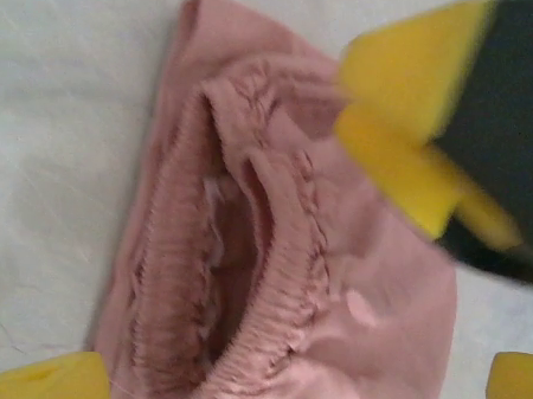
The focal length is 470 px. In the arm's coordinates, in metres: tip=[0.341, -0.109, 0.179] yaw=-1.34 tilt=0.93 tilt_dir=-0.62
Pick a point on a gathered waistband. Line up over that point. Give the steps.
Gathered waistband: pixel (277, 307)
Going straight down, the gripper lands at: (40, 309)
Gap right in the image ≈ 0.072 m
Gap up in the image ≈ 0.001 m
Image right, in the arm's axes = (cos(yaw), sin(yaw)) = (cos(-1.34), sin(-1.34)) = (0.229, -0.973)
Image up, in the arm's axes = (-sin(yaw), cos(yaw)) = (0.973, 0.229)
Move = gap right × image right + gap up × image up = 0.072 × (0.229, -0.973) + 0.001 × (0.973, 0.229) = (0.017, -0.070) m
Target = tip + move = (0.341, -0.109) + (0.017, -0.070) = (0.358, -0.179) m
Length of the move = √(0.017² + (-0.070)²) = 0.072 m
Lined up to begin with (within 0.02 m)? 0.072 ≥ 0.02, so no
